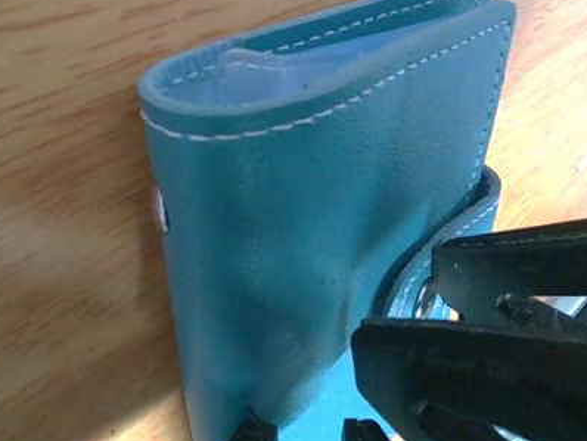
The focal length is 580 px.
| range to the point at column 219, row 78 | 2.8 inches. |
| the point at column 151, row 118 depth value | 2.5 inches. |
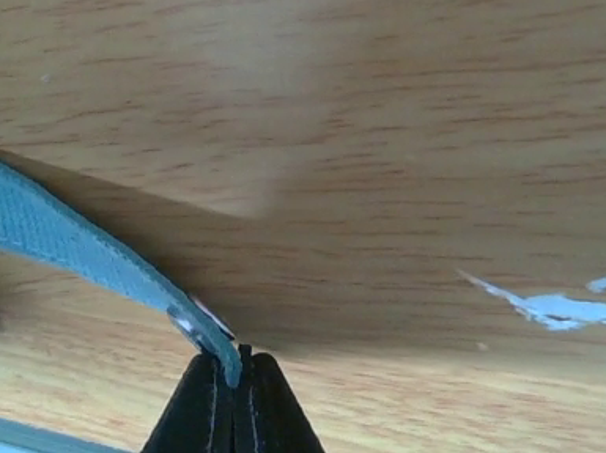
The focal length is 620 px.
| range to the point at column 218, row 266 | 3.6 inches. |
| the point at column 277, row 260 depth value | 3.4 inches. |
